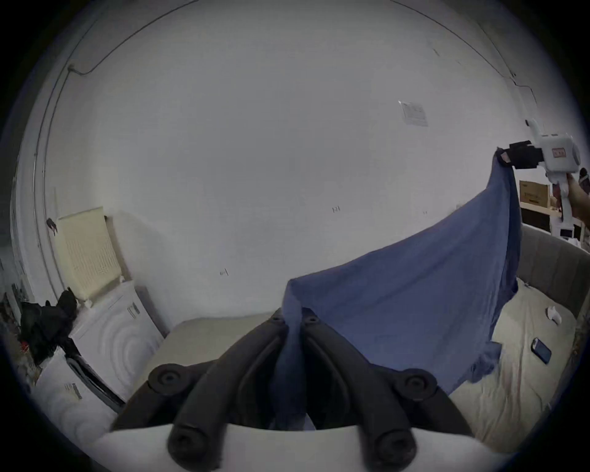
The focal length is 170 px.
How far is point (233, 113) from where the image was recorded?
0.690 metres

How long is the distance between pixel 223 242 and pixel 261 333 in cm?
84.0

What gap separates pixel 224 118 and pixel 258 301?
999 mm

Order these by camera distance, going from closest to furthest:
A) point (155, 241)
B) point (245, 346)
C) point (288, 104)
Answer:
point (245, 346) < point (288, 104) < point (155, 241)

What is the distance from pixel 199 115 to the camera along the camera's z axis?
668 mm

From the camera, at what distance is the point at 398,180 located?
2.784 ft

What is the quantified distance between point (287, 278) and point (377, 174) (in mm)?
741

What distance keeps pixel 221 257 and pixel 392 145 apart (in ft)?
3.684

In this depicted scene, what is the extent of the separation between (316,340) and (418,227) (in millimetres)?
1153

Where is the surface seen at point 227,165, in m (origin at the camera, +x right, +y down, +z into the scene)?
(-0.324, -0.345, 0.756)

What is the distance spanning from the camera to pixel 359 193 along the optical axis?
0.847 m

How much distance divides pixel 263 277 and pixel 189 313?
1.924ft

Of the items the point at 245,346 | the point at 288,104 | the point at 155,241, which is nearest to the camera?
the point at 245,346

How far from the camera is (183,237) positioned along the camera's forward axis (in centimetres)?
81.7

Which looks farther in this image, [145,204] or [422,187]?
[422,187]

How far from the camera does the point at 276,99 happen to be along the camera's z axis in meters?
0.692

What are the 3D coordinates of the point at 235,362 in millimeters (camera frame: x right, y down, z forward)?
(-24, 51, 56)

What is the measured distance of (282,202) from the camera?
0.824m

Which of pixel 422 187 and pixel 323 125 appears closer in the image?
pixel 323 125

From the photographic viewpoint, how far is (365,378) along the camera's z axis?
47 millimetres

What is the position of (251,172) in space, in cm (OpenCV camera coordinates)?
(-20.9, -30.5, 77.6)

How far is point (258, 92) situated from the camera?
673 mm
